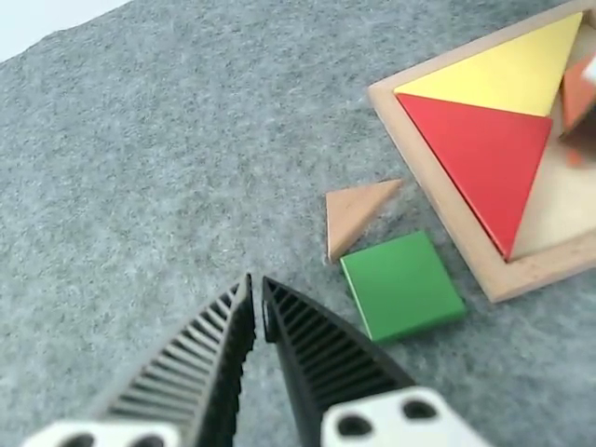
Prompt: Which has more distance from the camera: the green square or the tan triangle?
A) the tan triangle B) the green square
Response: A) the tan triangle

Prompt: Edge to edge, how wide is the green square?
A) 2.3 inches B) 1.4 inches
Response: B) 1.4 inches

